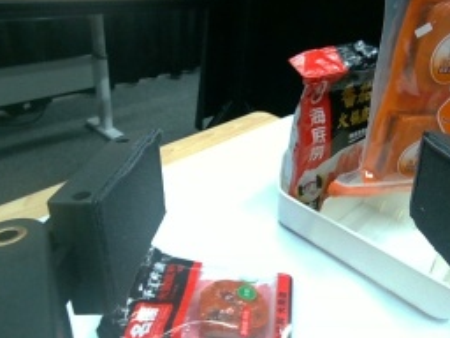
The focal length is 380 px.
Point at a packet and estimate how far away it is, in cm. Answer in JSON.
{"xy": [334, 67], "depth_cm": 36.1}
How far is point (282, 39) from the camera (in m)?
1.53
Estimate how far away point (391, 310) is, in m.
0.37
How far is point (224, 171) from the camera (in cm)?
54.6
